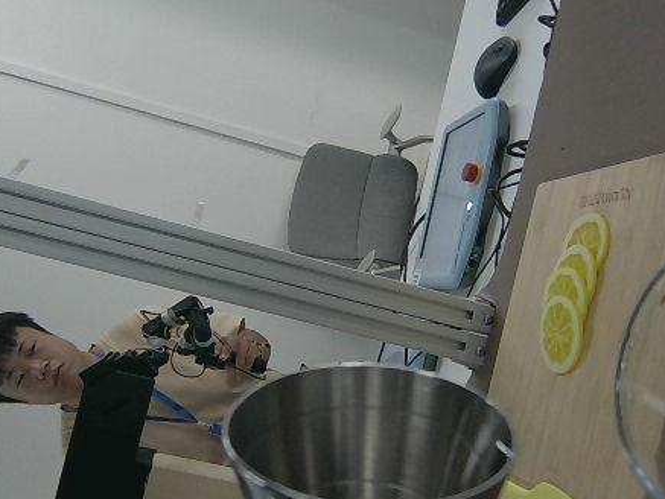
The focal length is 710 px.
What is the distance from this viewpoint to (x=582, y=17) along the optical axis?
2.329 feet

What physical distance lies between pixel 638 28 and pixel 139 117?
222.9 cm

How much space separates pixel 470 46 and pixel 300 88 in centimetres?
141.7

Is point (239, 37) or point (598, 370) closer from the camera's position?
point (598, 370)

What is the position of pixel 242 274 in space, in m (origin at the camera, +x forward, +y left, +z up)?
(0.667, 0.085, -0.024)

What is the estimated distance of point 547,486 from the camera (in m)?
0.513

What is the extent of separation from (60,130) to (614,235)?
2366mm

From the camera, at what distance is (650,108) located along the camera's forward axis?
551mm

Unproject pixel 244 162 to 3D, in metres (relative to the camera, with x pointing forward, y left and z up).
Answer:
(2.659, 0.331, 0.327)

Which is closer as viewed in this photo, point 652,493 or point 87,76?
point 652,493

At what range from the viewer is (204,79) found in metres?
2.650

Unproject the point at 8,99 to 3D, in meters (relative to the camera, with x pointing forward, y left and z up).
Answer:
(2.504, 1.152, 0.533)

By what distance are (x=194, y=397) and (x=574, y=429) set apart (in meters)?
1.394

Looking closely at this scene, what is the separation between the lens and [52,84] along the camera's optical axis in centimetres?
253.0

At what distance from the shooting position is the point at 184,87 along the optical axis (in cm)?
263.3

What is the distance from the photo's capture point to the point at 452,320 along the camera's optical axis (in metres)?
0.703

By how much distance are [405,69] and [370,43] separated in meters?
0.169

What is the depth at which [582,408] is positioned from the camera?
50.3 centimetres

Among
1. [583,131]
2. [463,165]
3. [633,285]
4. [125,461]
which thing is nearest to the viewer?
[633,285]

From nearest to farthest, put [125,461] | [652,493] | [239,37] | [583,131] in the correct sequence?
[652,493] → [583,131] → [125,461] → [239,37]

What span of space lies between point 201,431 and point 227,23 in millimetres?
1591

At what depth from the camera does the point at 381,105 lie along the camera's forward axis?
2785 mm

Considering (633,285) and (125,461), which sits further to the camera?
(125,461)
